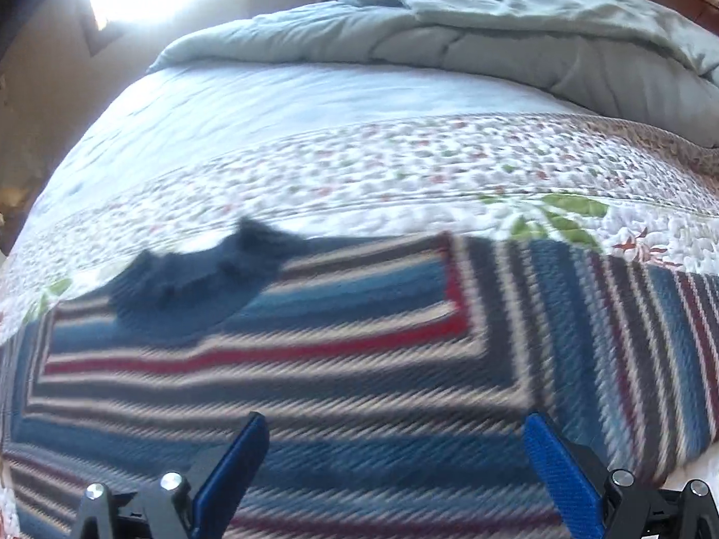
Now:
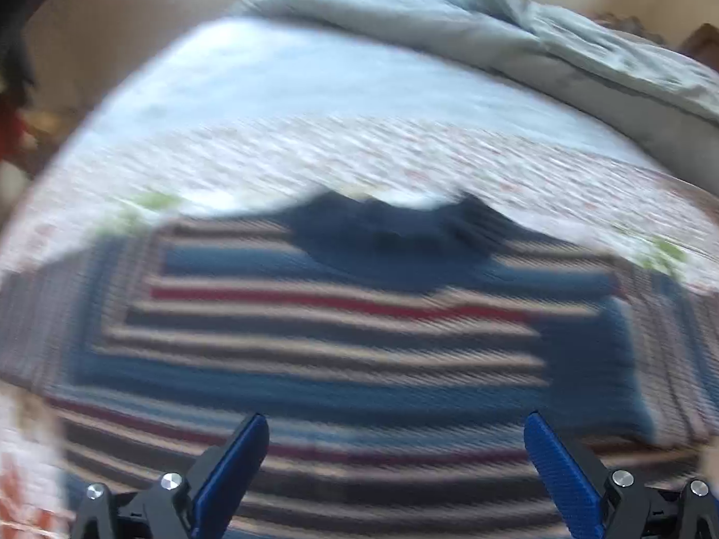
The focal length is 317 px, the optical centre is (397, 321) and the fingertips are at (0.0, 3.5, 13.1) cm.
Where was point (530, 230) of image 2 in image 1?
[322, 238]
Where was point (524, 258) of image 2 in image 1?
[311, 275]
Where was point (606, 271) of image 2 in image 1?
[438, 259]
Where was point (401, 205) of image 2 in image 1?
[189, 253]
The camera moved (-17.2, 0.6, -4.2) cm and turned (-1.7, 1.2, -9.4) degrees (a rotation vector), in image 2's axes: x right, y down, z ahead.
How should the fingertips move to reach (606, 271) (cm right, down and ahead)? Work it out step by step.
In image 1: (438, 259)
Lens distortion: too large to triangulate
Estimated depth ~ 24.8 cm
Right of the camera ~ 19.7 cm
Down from the camera ~ -4.7 cm
Offset = (right, down, depth) - fingertips = (19.7, -4.7, 24.8) - (0.0, 3.5, 13.1) = (19.7, -8.2, 11.7) cm
Between the fingers? no
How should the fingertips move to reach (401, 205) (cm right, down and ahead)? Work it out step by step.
In image 1: (189, 253)
Lens distortion: too large to triangulate
Estimated depth ~ 26.2 cm
Right of the camera ~ 0.4 cm
Down from the camera ~ -10.0 cm
Offset = (right, down, depth) - fingertips = (0.4, -10.0, 26.2) - (0.0, 3.5, 13.1) = (0.4, -13.5, 13.1) cm
Between the fingers? no
